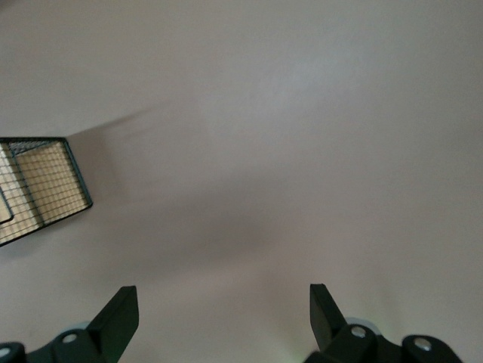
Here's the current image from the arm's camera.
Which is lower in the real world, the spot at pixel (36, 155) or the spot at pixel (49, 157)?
the spot at pixel (49, 157)

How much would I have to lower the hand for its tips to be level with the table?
~44.7 cm

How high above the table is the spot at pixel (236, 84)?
~0.0 cm

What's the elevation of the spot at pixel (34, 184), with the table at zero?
~11.0 cm

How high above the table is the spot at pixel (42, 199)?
~10.1 cm

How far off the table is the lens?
~59.7 cm

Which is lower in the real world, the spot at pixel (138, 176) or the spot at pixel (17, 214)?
the spot at pixel (138, 176)

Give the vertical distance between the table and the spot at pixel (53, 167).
~4.8 cm

